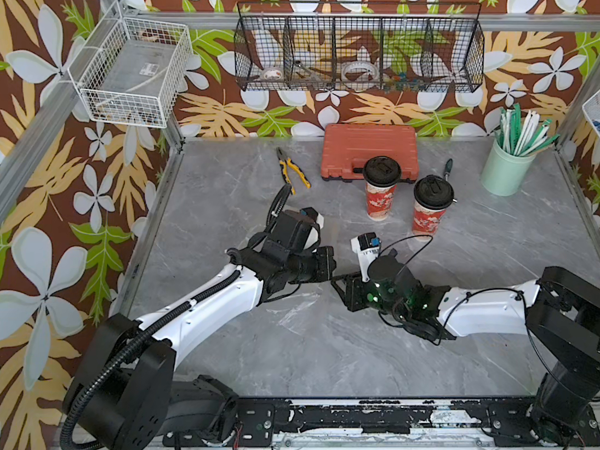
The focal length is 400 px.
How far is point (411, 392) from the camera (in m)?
0.800
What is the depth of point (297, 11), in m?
0.949
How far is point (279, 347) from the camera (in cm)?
85.2
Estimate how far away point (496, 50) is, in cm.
103.1
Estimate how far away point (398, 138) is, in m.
1.180
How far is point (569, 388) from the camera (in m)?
0.565
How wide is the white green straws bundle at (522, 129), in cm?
12.7
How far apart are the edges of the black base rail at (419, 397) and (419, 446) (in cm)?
8.0
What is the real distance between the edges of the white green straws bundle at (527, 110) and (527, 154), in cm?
11.1
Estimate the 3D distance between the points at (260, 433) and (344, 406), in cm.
16.4
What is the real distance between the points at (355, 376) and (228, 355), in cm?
26.7
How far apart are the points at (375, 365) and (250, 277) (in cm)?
39.2
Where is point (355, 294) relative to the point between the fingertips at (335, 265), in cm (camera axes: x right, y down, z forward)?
4.2, 3.4, -10.1
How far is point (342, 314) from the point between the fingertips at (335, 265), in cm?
11.9
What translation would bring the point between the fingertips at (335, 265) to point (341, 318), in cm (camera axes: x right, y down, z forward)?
1.3, 12.2, 2.1
